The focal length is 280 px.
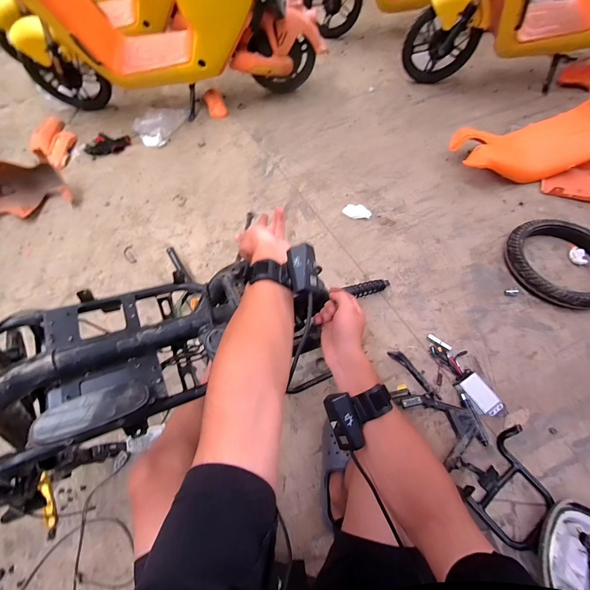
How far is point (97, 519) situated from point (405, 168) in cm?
169.0

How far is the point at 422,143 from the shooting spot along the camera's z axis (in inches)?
56.08

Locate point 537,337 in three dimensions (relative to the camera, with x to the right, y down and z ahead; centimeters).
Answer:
(78.5, 13.8, 91.7)

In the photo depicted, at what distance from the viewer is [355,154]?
4.481 ft

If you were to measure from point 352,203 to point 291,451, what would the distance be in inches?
38.68

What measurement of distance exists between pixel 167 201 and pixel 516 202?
151.0cm

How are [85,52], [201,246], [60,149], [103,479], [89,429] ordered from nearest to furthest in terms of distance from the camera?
[89,429] < [103,479] < [201,246] < [85,52] < [60,149]

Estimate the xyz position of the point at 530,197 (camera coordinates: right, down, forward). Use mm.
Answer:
(1001, -415, 1205)

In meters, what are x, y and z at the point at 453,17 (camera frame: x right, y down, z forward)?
(0.748, -1.306, 1.334)

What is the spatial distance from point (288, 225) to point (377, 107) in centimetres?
99.2

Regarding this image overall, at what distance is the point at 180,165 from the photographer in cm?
138.5

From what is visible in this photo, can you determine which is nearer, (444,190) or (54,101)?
(444,190)

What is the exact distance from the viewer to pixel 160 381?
0.41 metres

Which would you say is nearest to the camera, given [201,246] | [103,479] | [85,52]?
[103,479]

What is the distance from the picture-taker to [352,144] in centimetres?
140.1

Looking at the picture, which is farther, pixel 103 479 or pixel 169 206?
pixel 169 206

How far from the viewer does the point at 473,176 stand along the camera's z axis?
4.055ft

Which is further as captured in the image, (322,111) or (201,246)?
(322,111)

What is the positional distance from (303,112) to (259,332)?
1672 mm

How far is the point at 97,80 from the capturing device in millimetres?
1537

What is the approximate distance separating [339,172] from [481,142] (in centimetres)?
64.8

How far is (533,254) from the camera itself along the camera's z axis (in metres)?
1.07

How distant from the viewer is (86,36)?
1.24 metres
